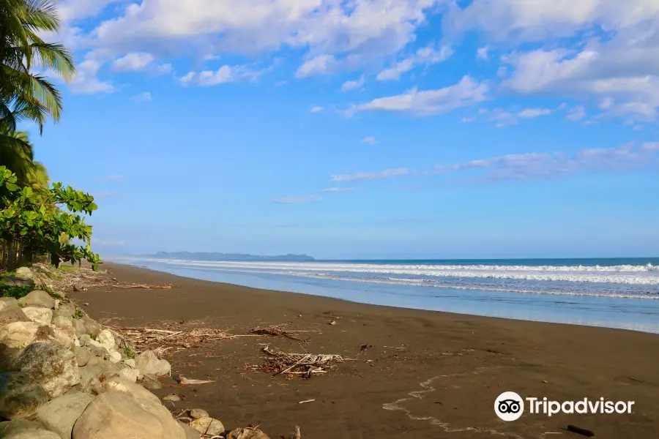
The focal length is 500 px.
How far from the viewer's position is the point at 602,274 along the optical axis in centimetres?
3625

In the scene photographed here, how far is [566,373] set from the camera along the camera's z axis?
25.0ft

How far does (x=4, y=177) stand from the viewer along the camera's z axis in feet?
20.6

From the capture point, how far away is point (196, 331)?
413 inches

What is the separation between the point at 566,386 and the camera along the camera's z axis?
273 inches

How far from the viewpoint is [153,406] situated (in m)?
4.61

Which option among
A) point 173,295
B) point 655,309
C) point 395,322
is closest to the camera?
point 395,322

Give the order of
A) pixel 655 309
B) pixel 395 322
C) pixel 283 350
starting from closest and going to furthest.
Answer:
pixel 283 350
pixel 395 322
pixel 655 309

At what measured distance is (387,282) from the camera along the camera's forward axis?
29297mm

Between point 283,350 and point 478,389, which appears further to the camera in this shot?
point 283,350

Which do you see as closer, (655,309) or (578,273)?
(655,309)

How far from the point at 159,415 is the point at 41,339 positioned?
197cm

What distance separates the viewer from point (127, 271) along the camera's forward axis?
125 ft

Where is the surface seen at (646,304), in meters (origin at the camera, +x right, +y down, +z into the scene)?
(10.76, 2.87, 17.05)

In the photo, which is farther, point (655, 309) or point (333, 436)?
point (655, 309)

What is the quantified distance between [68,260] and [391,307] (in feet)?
35.3

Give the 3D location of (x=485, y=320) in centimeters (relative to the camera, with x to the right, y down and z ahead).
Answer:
(396, 256, 1278)

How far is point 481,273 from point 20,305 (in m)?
38.3

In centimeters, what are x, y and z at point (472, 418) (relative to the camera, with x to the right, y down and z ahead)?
(165, 229, 579)

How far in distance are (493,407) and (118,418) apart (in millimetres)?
4285

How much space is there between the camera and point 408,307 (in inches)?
639

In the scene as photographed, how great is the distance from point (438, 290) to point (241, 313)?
1216 centimetres

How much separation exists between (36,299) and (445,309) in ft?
39.5
